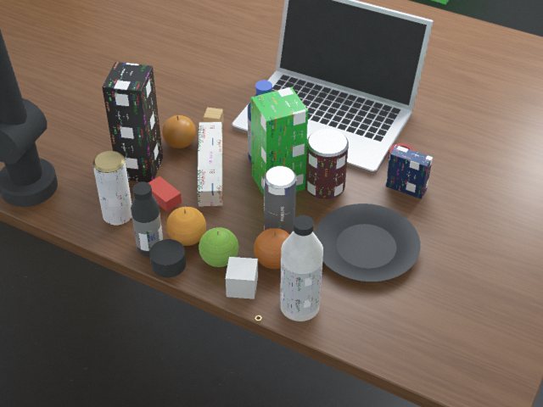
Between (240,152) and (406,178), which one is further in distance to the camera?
(240,152)

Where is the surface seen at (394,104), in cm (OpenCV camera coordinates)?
(24.9, -19.9, 172.0)

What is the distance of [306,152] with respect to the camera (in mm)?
1501

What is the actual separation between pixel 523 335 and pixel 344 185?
0.416 metres

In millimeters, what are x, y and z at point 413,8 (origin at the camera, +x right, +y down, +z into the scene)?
(334, -457, 2001)

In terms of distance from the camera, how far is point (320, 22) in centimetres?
171.4

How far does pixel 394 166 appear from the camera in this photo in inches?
60.05

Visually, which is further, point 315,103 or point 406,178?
point 315,103

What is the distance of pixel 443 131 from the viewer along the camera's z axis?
1.683 m

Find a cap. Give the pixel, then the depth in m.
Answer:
[167,258], 1.400 m

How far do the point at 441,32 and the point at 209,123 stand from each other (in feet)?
2.058

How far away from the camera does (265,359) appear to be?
239.1 centimetres

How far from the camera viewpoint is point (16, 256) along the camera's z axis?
2.664 meters

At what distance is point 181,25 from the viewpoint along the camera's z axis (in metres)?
1.947

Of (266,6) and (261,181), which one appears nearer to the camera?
(261,181)

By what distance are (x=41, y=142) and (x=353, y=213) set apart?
625 mm

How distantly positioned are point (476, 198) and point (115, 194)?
0.644 meters

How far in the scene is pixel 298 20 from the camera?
1.733m
